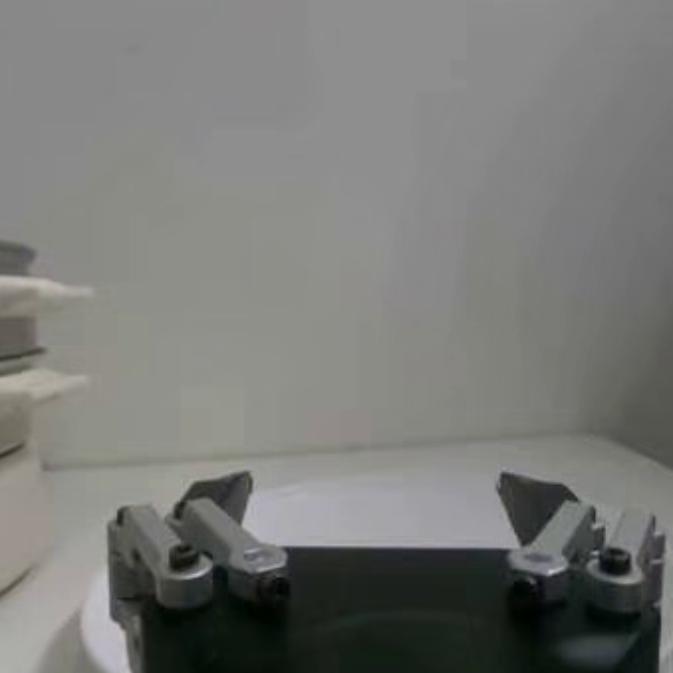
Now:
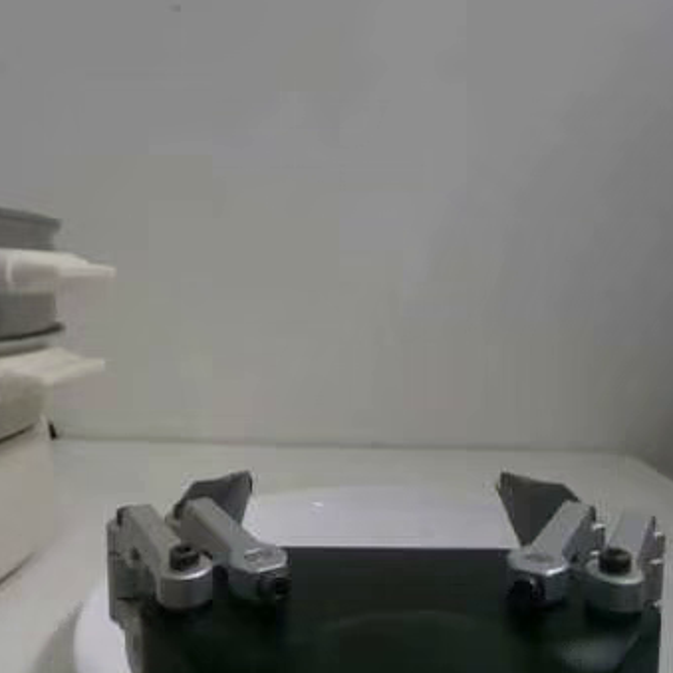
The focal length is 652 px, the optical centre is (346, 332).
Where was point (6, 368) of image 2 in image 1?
out of view
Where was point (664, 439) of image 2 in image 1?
[624, 414]
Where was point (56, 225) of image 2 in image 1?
[32, 255]
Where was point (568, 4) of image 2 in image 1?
[495, 16]
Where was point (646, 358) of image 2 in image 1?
[600, 339]
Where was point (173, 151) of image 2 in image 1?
[134, 180]
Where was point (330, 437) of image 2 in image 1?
[308, 442]
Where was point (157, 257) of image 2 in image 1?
[126, 282]
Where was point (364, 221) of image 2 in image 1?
[322, 232]
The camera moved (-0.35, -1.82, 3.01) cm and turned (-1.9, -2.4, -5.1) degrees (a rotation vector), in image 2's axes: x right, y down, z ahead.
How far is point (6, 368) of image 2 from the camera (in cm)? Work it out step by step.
Match in image 1: out of view, so can't triangulate
Depth by eye ~ 34.9 cm
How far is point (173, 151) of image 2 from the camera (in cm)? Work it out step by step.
Match in image 1: (134, 180)
Lens distortion: small
With the camera's turn undone = (134, 180) rotated by (1.9, 2.4, 5.1) degrees = (177, 142)
Disparity in y = 142 - 151 = -9 px, too small to triangulate
Depth by eye ~ 68.8 cm
